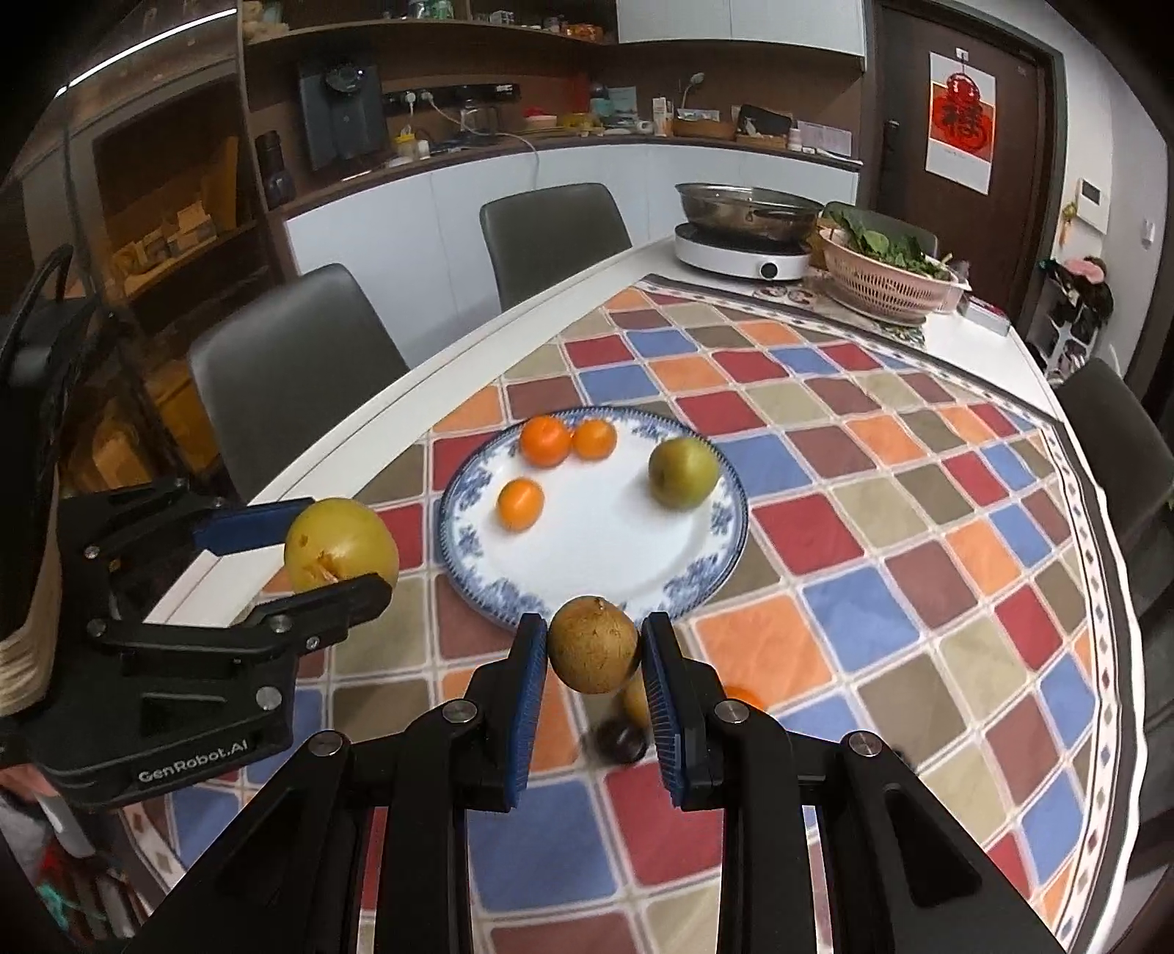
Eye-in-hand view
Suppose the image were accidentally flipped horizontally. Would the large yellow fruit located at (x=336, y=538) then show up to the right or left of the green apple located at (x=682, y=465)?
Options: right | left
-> right
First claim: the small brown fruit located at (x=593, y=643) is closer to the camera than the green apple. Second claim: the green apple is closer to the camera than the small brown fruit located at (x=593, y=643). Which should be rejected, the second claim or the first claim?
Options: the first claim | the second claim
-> the second claim
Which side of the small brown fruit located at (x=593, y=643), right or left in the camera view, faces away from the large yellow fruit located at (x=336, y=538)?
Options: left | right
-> right
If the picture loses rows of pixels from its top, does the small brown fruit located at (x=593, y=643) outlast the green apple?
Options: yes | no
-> yes
